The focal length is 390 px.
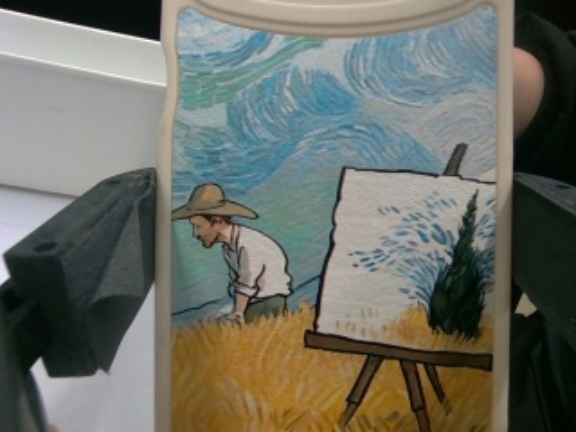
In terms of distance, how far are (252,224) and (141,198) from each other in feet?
0.076

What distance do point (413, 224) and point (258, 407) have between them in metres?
0.048

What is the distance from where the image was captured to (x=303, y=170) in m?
0.081

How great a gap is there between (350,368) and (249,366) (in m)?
0.020

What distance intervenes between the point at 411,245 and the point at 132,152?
8.80 inches

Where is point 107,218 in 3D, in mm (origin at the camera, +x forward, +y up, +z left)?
(74, 0, 33)

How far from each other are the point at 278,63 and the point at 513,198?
0.059m

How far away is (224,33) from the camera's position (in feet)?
0.270

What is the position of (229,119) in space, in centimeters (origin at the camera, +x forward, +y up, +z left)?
(8.2, 2.0, 1.2)

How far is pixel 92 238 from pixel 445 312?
0.228 ft

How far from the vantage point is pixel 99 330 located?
0.238 feet

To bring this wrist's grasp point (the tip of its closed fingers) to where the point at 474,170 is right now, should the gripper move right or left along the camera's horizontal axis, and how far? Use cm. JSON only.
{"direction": "right", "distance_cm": 2.8}

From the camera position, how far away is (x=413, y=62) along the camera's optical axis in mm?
81

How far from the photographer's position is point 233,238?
80 mm

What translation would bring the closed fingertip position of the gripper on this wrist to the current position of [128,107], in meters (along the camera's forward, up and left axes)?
(0.132, 0.060, 0.106)

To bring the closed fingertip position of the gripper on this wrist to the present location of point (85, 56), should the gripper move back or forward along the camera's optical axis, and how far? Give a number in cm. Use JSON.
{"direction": "forward", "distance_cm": 20.8}

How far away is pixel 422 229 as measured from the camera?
80 mm

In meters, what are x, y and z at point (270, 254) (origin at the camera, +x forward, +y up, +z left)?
(0.079, -0.008, 0.003)

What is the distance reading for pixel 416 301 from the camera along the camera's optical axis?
7.9cm

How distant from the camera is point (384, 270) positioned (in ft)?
0.257

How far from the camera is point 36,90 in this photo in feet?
0.777

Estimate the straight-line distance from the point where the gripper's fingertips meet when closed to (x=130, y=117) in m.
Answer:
0.182
